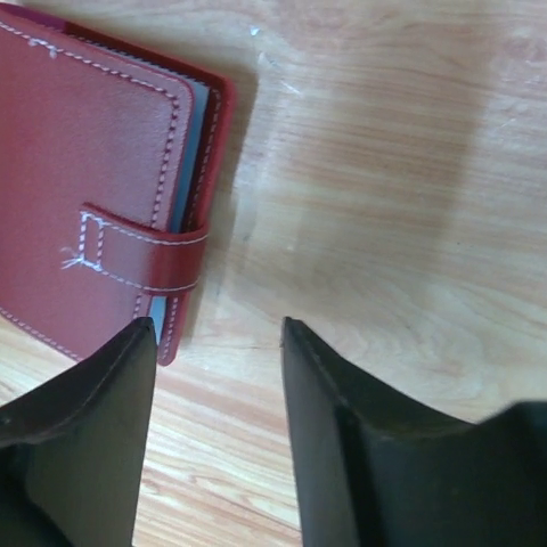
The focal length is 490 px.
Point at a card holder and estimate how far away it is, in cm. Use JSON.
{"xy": [107, 114], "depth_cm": 12.8}
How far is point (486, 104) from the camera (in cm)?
11.5
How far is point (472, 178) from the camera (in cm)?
12.4
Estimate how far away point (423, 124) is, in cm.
12.2
